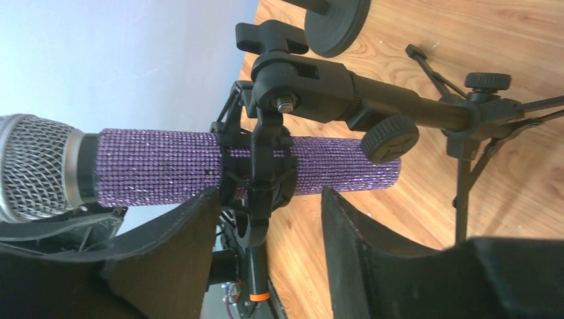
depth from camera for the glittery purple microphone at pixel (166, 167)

It's 5.5 inches away.

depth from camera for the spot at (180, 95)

It's 25.4 inches away.

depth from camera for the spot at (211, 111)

It's 27.2 inches away.

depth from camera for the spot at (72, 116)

It's 23.0 inches away.

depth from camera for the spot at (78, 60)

It's 21.1 inches away.

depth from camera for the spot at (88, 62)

It's 21.4 inches away.

